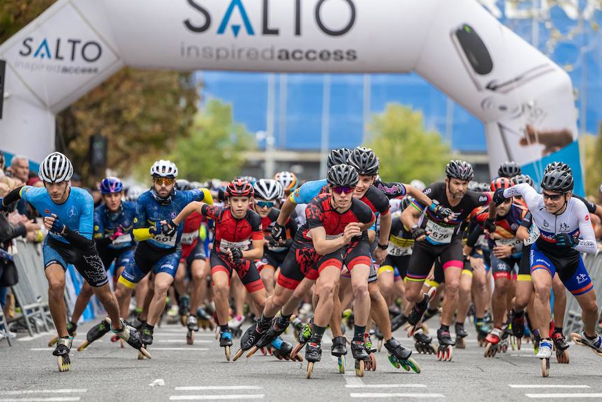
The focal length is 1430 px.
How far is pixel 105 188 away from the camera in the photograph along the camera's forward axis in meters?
15.2

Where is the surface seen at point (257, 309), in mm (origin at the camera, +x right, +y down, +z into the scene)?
(-477, 1192, 15740)

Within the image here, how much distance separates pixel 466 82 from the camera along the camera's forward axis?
2202 centimetres

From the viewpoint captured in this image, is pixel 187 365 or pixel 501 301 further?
pixel 501 301

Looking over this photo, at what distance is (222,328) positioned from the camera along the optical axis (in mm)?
14886

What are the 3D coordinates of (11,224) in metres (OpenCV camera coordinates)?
(-3.42, 0.27, 16.90)

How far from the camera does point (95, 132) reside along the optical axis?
4081cm

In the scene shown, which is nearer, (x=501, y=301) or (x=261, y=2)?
(x=501, y=301)

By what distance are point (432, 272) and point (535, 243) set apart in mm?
2914

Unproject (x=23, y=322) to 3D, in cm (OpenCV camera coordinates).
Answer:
(-373, 163, 1927)

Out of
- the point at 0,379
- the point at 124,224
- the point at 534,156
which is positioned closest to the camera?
the point at 0,379

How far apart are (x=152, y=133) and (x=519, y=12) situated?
107ft

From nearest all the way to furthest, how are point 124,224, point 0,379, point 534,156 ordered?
point 0,379, point 124,224, point 534,156

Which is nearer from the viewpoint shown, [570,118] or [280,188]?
[280,188]

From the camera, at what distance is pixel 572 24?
77347mm

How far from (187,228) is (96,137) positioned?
18410 millimetres

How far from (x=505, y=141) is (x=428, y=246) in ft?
21.0

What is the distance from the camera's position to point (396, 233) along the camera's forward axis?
1746 centimetres

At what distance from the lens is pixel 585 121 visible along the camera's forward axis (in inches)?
3137

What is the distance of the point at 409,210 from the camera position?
627 inches

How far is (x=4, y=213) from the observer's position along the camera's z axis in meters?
14.9

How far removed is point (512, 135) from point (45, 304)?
741cm

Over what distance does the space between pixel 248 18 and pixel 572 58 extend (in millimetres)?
53785
